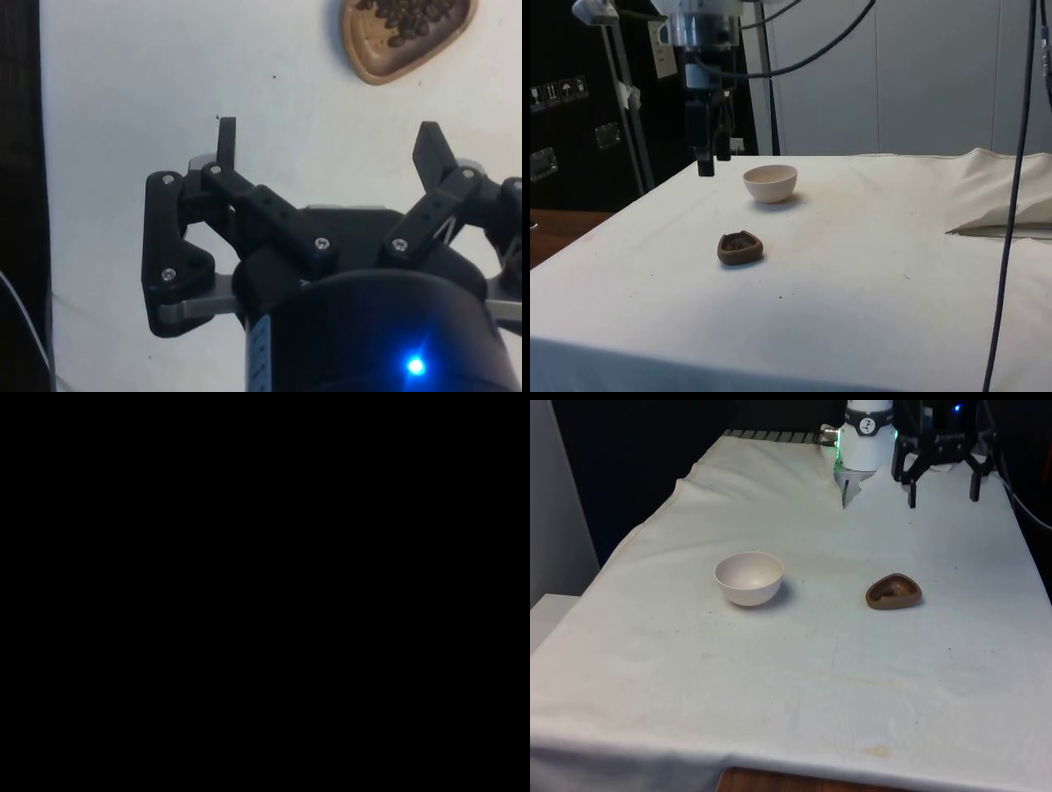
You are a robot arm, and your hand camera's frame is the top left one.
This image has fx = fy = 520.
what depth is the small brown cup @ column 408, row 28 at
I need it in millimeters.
392 millimeters.
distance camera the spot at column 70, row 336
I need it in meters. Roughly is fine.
0.64 meters.
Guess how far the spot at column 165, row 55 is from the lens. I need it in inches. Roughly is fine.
17 inches.
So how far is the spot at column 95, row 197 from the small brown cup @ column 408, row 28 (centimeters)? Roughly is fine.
32 centimeters.
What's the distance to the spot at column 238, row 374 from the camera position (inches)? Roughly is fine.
26 inches.
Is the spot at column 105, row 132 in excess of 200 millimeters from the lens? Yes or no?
Yes.
